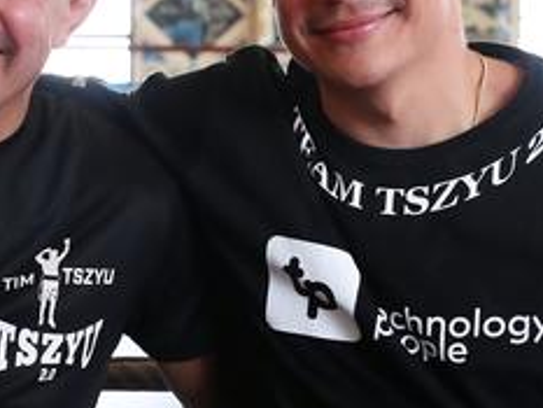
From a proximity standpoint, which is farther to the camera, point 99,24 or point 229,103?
point 99,24

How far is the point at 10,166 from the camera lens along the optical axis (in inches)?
46.0

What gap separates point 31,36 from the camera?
1.12 meters

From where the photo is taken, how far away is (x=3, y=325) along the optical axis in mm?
1144

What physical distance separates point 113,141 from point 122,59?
22.9 ft

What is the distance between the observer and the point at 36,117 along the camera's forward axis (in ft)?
3.99

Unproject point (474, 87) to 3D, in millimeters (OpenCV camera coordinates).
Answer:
(178, -102, 1163)

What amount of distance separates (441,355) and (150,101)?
386mm

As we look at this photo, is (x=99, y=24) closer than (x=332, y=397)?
No

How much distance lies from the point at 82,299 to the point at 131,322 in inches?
3.9

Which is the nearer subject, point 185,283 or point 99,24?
point 185,283

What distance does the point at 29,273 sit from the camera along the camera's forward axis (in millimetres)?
1154

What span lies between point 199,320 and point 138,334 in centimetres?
7

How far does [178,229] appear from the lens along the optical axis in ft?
4.01

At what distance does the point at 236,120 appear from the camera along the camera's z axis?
1212mm

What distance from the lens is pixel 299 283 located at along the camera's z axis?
1.14 meters

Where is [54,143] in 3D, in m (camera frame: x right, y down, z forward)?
(-0.20, -0.06, 1.20)

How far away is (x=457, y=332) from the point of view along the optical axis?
1104mm

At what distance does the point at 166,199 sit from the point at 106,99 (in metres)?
0.15

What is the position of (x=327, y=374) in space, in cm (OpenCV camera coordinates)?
(5, 15, 114)

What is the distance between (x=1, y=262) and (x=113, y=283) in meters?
0.11
